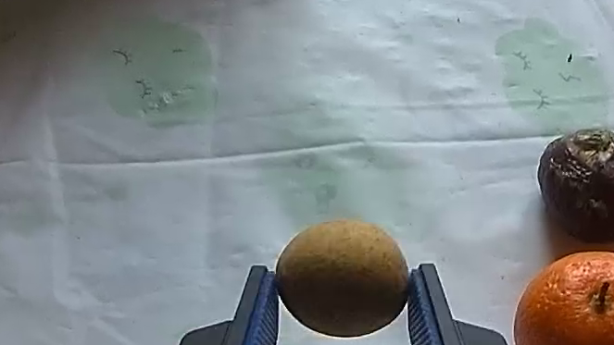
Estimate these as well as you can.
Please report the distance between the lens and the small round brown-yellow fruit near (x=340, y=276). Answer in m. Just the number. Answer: 0.113
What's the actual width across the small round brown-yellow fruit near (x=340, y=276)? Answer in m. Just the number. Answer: 0.027
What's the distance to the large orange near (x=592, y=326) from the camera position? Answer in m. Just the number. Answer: 0.112
